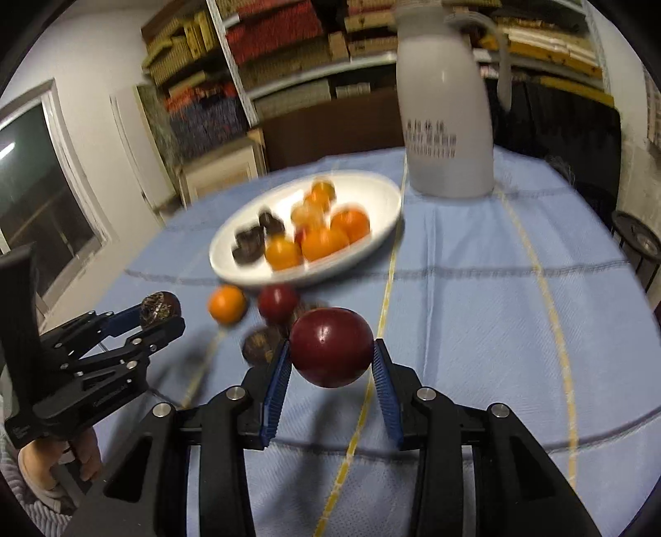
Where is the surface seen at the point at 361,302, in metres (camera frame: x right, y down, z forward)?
(0.026, 0.018, 0.227)

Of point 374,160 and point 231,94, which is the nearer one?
point 374,160

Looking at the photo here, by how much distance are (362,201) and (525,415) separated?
12.57 inches

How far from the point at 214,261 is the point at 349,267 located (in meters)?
0.161

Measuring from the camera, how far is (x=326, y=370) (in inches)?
4.14

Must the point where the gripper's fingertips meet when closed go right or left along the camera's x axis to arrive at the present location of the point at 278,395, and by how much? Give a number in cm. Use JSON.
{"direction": "left", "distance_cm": 2.1}

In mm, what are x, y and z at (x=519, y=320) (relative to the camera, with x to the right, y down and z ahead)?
(151, 31, 163)

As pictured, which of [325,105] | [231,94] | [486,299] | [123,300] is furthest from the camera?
[231,94]

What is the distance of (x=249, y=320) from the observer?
24.4 centimetres

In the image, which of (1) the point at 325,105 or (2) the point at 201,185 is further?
(2) the point at 201,185

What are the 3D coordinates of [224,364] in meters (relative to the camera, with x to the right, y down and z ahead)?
(-0.099, 0.076, 0.210)

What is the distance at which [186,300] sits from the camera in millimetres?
302

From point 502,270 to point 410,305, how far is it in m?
0.101

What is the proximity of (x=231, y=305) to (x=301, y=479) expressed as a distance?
0.538 feet

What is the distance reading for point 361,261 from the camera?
26.9 cm

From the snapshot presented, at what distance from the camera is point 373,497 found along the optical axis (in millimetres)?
106

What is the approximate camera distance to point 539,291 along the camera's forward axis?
173mm

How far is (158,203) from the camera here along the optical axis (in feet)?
4.002

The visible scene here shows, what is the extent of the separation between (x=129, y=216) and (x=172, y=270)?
1133 millimetres

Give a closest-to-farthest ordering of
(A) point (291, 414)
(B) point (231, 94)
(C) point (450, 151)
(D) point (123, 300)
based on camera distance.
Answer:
1. (A) point (291, 414)
2. (C) point (450, 151)
3. (D) point (123, 300)
4. (B) point (231, 94)

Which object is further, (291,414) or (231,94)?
(231,94)

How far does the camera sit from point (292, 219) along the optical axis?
319mm

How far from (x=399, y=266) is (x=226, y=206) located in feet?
1.506

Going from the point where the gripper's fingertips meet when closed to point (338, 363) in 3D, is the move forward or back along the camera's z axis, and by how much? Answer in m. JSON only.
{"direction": "back", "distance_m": 0.024}

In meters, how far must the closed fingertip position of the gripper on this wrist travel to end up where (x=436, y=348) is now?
0.088

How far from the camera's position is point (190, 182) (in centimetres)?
126.1

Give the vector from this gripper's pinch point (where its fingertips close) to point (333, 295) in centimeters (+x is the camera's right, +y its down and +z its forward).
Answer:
(0.0, -2.3, 11.4)
